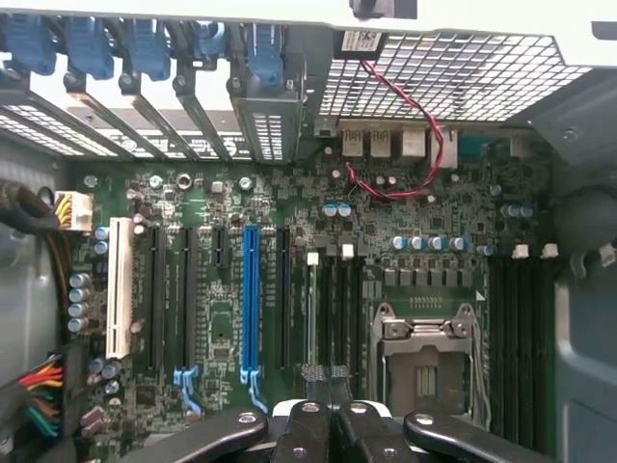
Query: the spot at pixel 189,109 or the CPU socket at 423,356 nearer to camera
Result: The spot at pixel 189,109
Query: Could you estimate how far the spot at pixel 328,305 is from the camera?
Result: ~248 mm
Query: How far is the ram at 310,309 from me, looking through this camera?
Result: ~245 mm
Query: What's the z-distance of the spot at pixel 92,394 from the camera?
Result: ~240 mm
